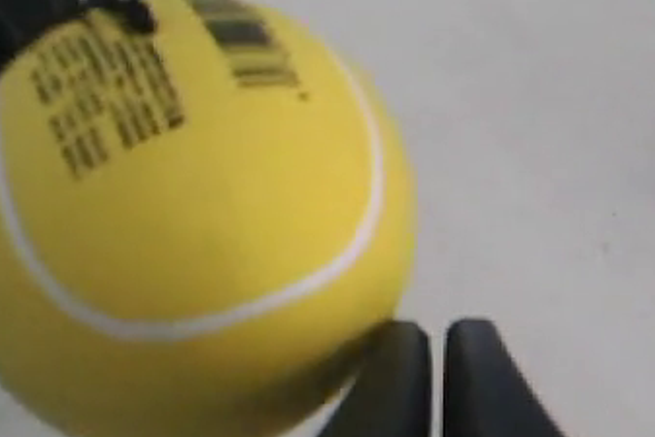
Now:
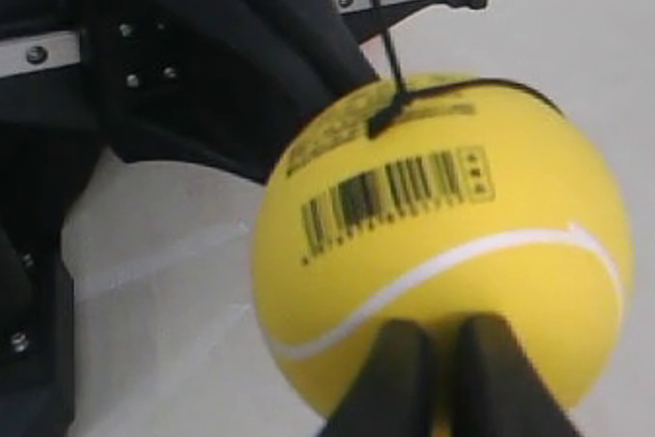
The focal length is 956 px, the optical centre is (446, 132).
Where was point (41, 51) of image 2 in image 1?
out of view
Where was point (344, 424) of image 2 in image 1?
on the gripper
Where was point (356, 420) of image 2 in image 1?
on the gripper
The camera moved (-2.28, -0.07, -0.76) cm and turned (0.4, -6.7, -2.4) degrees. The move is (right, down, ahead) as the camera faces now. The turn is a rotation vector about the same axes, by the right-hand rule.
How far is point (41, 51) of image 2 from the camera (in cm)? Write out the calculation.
Same point in image 1: out of view, so can't triangulate
Estimated depth ~ 21.2 cm
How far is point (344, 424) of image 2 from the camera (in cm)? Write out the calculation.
Same point in image 1: it moves with the camera, so can't triangulate
Estimated depth ~ 8.9 cm
